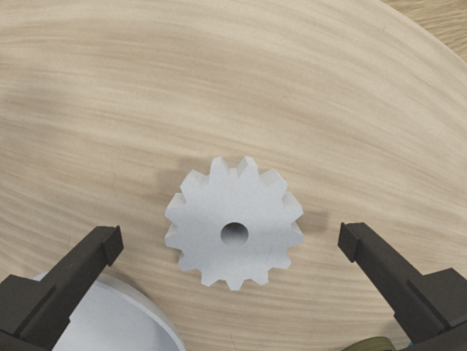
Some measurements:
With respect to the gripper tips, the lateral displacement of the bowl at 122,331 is 6.9 cm to the left.
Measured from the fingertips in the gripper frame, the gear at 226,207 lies 0.2 cm to the left, 1.6 cm up and 0.5 cm back.
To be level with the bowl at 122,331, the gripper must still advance 1.0 cm.
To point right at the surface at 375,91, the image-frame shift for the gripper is up.
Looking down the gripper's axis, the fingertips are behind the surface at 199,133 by 1.3 cm.
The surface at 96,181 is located 6.9 cm from the end effector's fingertips.
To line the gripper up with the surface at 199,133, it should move 1.3 cm to the left and 4.2 cm up.
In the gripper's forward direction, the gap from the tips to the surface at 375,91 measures 1.3 cm.
